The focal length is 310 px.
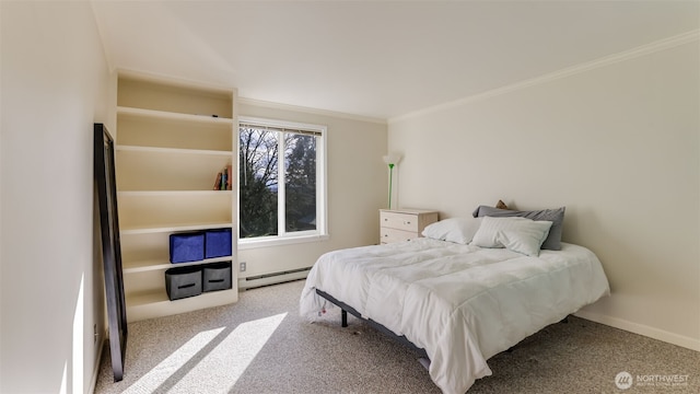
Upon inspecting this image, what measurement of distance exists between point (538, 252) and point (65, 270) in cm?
301

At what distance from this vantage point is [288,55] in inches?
99.4

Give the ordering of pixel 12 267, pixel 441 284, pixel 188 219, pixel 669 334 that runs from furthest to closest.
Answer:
pixel 188 219 > pixel 669 334 > pixel 441 284 > pixel 12 267

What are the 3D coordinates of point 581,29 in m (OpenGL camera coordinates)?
(1.61, 1.17, -2.14)

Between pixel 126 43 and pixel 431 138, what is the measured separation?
3.38 m

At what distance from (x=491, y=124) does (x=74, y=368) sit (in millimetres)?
3899

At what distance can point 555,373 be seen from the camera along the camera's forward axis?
6.50ft

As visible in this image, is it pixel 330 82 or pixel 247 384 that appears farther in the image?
pixel 330 82

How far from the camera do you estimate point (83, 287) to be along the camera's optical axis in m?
1.71

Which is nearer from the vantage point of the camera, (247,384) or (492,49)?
(247,384)

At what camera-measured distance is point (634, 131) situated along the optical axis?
251 cm

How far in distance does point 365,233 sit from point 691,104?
3548mm

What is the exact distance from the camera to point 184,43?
7.66 ft

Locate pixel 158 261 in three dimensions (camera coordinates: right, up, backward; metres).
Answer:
(-1.89, -0.63, -3.04)

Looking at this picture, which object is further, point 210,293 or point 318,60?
point 210,293

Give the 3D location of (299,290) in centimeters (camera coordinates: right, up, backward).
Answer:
(-60, -111, -365)

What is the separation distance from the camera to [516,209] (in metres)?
3.28

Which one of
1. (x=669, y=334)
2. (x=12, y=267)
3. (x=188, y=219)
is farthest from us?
(x=188, y=219)

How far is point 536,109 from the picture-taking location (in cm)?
310

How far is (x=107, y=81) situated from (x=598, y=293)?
4.46 meters

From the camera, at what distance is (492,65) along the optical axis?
2729mm

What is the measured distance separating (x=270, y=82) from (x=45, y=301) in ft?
8.51

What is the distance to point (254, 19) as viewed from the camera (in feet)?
6.58
